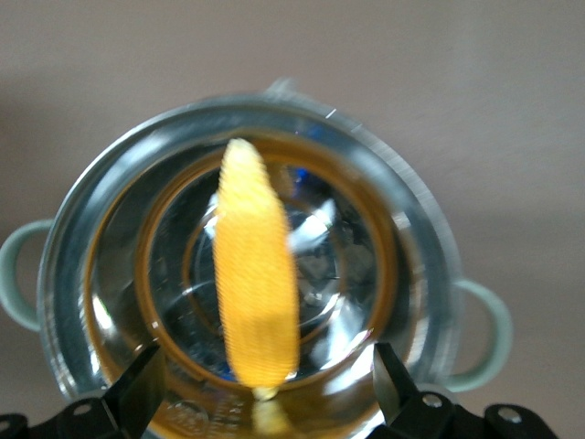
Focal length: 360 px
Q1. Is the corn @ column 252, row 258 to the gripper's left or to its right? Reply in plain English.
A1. Horizontally, the corn @ column 252, row 258 is offset from the gripper to the left.

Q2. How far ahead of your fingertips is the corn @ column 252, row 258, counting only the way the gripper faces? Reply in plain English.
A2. Along where the gripper points, the separation between its tips and the corn @ column 252, row 258 is 4.3 cm.

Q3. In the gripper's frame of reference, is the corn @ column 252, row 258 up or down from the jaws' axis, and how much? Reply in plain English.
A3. From the hand camera's perspective, the corn @ column 252, row 258 is offset from the gripper centerline by 3.4 cm up.

